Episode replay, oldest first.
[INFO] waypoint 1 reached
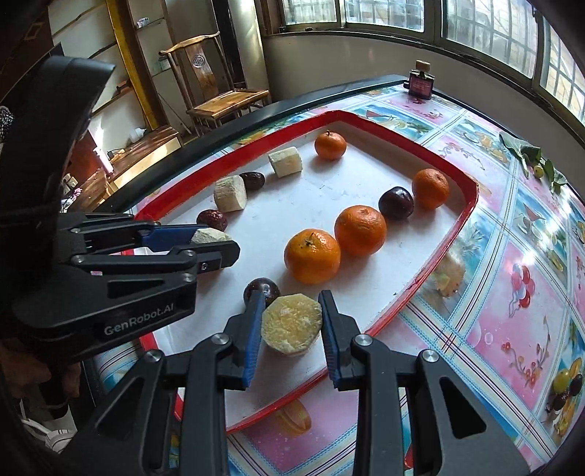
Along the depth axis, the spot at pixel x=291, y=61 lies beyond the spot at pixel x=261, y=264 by 1.185 m.
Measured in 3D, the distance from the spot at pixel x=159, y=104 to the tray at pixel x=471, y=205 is 2.077 m.
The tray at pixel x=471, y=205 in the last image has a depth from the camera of 0.147 m.
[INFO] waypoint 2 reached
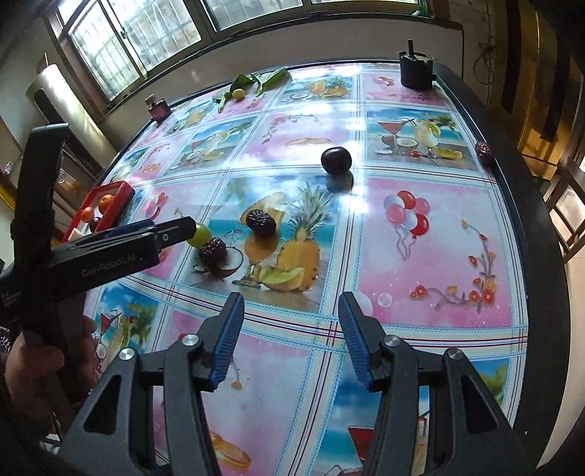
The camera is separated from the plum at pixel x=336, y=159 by 0.186 m.
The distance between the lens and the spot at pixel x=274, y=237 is 0.186 m.
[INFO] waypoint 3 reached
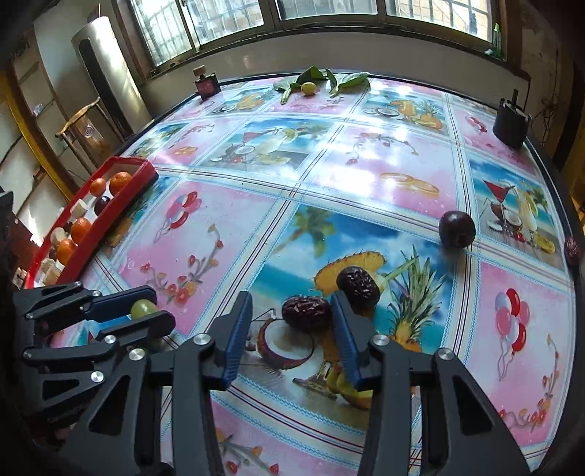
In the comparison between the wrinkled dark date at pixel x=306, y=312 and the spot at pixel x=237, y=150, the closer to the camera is the wrinkled dark date at pixel x=306, y=312.
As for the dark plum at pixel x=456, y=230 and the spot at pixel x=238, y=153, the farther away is the spot at pixel x=238, y=153.
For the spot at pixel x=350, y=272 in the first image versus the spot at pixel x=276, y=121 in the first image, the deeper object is the spot at pixel x=276, y=121 in the first image.
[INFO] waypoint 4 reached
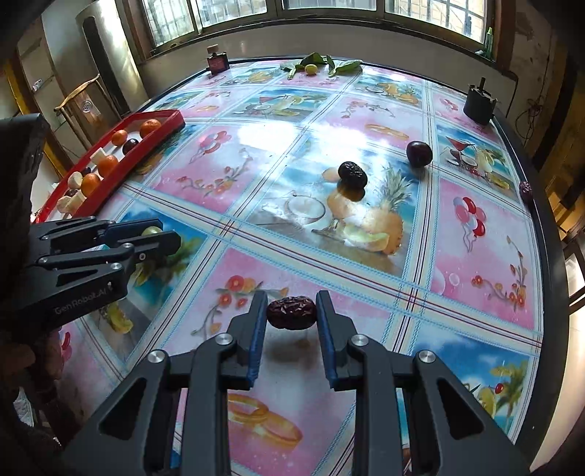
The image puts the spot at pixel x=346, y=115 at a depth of 0.257 m.
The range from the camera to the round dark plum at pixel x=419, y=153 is 0.179 m.
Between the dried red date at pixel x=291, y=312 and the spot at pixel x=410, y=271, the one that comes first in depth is the dried red date at pixel x=291, y=312.
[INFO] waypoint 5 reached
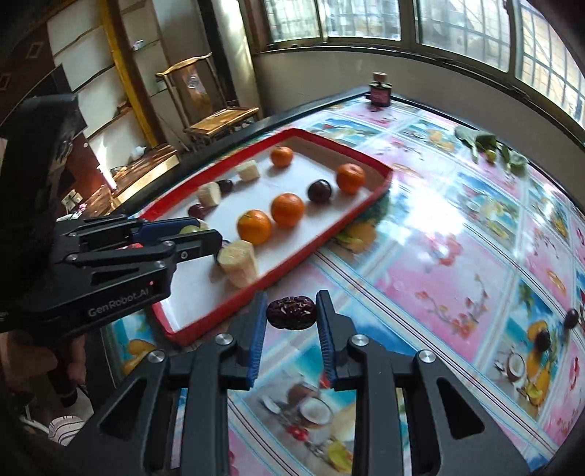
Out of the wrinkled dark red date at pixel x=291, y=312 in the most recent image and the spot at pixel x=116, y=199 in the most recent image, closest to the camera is the wrinkled dark red date at pixel x=291, y=312 in the most recent image.
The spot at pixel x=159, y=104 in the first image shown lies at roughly 1.386 m from the camera.
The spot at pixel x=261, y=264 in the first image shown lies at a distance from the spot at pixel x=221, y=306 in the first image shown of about 0.044 m.
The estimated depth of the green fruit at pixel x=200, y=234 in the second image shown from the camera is 0.187 m.
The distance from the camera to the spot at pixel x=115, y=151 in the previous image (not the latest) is 0.304 m.
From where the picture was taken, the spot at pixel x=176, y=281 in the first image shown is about 0.085 m away.
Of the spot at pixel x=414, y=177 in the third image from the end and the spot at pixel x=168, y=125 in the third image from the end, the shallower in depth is the spot at pixel x=414, y=177 in the third image from the end.
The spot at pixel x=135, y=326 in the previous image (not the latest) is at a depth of 0.136 m.
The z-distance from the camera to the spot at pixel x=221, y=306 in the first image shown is 0.154 m.
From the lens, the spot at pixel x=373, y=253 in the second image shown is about 0.155 m away.
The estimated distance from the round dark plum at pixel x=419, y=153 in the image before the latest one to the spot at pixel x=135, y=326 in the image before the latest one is 0.291 m.
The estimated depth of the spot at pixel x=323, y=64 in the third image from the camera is 0.901 m.
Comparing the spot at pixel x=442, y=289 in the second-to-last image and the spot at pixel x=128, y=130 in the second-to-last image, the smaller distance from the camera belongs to the spot at pixel x=442, y=289 in the second-to-last image.
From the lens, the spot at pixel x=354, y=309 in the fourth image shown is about 0.132 m away.
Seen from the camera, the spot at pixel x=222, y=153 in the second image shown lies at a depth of 0.280 m.
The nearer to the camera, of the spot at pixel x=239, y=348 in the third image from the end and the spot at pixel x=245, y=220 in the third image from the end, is the spot at pixel x=239, y=348 in the third image from the end.
